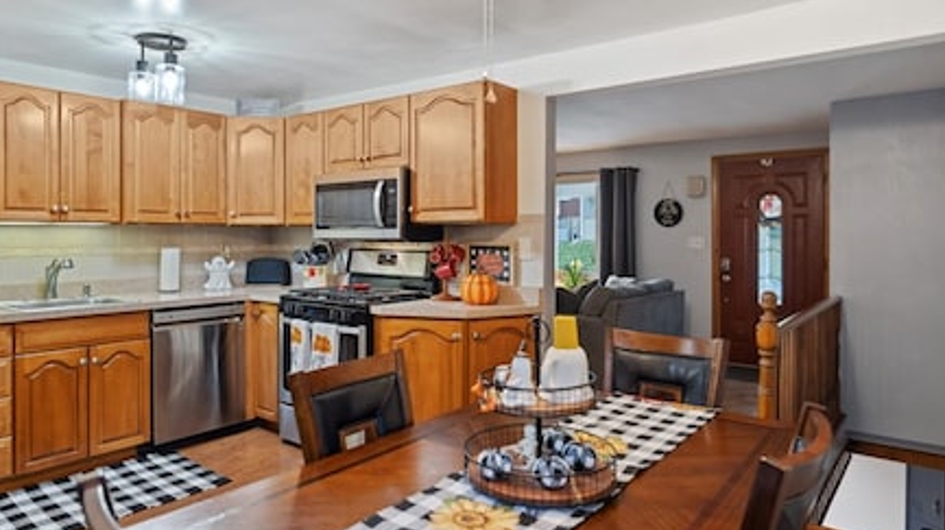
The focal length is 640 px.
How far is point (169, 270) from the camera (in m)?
4.336
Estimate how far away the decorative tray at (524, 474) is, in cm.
135.7
